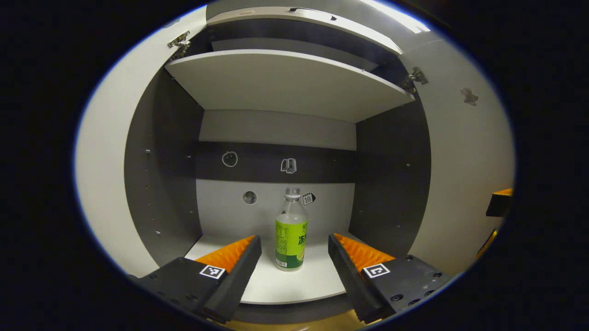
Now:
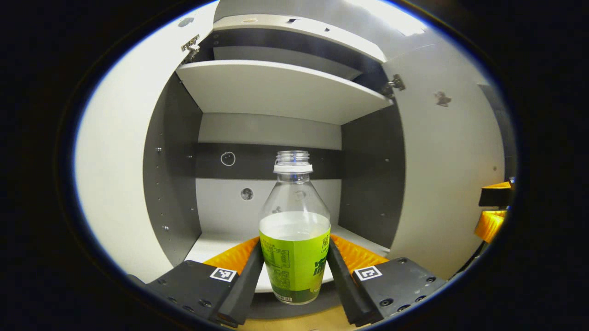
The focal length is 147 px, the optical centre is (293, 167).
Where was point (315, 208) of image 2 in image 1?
[299, 211]
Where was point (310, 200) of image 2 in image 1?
[297, 208]
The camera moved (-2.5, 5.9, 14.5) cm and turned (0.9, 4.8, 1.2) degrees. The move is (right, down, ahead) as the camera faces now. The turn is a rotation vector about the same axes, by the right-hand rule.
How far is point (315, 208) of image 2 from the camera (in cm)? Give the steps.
Match in image 1: (299, 211)
Lens distortion: too large to triangulate
Depth by eye ≈ 10.6 cm
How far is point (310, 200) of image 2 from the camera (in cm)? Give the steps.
Match in image 1: (297, 208)
Lens distortion: too large to triangulate
Depth by eye ≈ 10.6 cm
